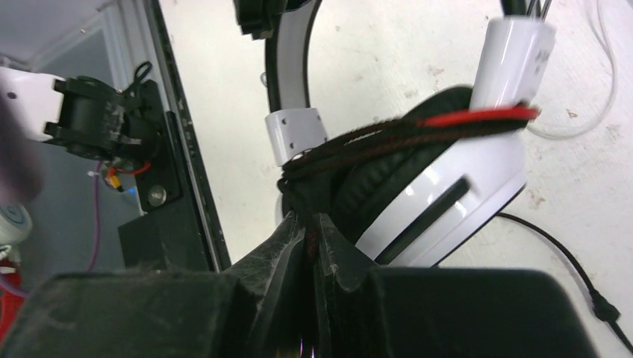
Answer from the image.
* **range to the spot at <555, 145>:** 33 cm
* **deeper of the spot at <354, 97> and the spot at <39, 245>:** The spot at <39, 245>
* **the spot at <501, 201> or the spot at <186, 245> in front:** The spot at <501, 201>
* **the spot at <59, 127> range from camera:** 34 cm
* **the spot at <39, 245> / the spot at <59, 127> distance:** 32 cm
